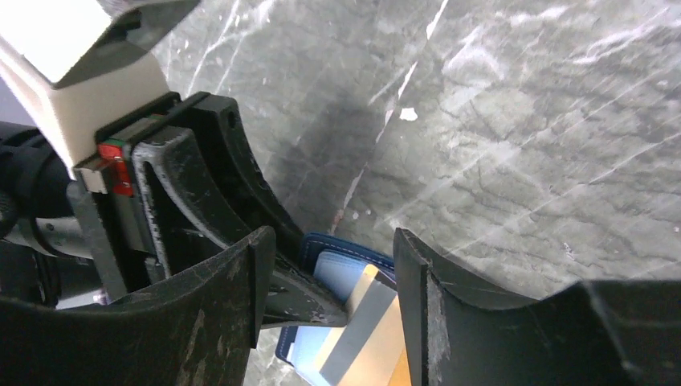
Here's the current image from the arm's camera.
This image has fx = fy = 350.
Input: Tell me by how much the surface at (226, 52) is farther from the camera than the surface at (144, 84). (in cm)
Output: 10.5
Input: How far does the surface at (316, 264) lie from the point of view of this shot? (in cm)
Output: 17.5
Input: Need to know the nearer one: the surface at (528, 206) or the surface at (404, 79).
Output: surface at (528, 206)
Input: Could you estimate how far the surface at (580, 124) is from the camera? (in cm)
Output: 12.2
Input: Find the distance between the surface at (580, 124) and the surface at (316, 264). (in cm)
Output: 12.7
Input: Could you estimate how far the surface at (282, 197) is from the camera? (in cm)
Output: 22.4
